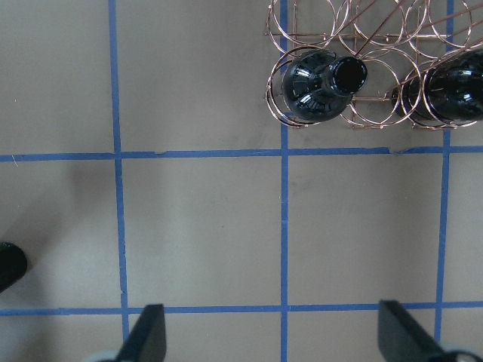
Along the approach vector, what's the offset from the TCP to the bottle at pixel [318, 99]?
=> 18.7 cm more.
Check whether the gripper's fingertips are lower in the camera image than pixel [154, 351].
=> No.
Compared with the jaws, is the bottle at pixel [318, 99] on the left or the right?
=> I'd say right.
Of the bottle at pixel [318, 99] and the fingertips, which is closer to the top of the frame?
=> The bottle at pixel [318, 99] is closer to the top edge than the fingertips.
